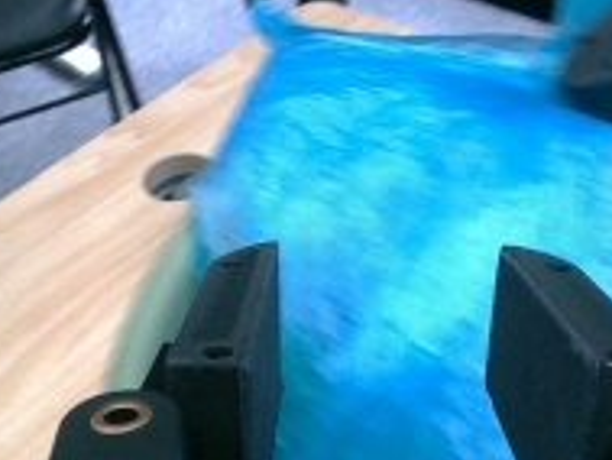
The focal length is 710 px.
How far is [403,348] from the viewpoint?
144mm

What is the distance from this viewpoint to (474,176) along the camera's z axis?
0.163 meters

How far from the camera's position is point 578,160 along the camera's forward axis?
0.164 metres

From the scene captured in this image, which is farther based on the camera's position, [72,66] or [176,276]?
[72,66]

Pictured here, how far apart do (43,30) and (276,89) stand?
95.7cm

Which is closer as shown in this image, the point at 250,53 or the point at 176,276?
the point at 176,276

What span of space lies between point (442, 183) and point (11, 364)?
305 millimetres

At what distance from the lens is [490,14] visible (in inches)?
67.91

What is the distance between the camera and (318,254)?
156 mm

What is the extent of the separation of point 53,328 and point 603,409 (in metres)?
0.374

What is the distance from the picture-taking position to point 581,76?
0.174 meters

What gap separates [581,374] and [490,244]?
82mm

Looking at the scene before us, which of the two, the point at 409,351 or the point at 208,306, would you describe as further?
the point at 409,351

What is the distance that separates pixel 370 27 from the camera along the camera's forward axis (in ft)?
2.003

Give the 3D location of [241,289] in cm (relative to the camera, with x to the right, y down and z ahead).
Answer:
(-0.8, 0.8, 9.2)

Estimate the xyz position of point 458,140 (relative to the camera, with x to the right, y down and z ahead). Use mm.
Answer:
(36, -21, 169)

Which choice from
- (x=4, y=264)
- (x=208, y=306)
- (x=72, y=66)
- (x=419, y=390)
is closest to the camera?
(x=208, y=306)

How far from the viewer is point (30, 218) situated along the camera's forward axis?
0.471 m

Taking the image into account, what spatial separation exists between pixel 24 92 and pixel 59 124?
0.567 ft

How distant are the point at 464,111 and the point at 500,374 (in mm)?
89

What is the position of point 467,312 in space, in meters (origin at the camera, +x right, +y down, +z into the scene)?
(0.034, 0.017, 0.146)

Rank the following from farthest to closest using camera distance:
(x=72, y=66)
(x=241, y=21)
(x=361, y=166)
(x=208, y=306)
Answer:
(x=241, y=21)
(x=72, y=66)
(x=361, y=166)
(x=208, y=306)

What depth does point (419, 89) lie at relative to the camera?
179 millimetres
